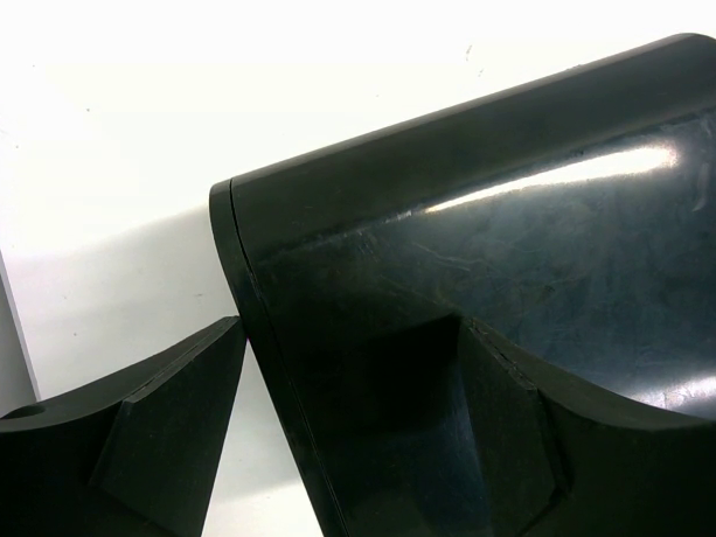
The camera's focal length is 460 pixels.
(1) Can you tell how far pixel (642, 32) is from the camera? Answer in mm. Tell me briefly.
Solution: I'd estimate 327 mm.
(2) How far from the camera would you say pixel (687, 229) is? Answer in mm. Tell me briefly.
Solution: The depth is 150 mm.
(3) Work out how far pixel (591, 54) is from the camera's viewpoint. Answer in mm. Tell me briefly.
Solution: Approximately 327 mm.
(4) Which object lies further away from the lens, pixel (61, 334) or pixel (630, 157)? Tell me briefly.
Solution: Pixel (61, 334), by depth.
(5) Now determine: pixel (376, 211) or pixel (71, 469), which is farther from the camera? Tell me briefly.
Solution: Looks like pixel (376, 211).
(6) Determine the distance from pixel (71, 469) to pixel (376, 211). Answer in mm. Tell me briefly.
Solution: I get 104 mm.
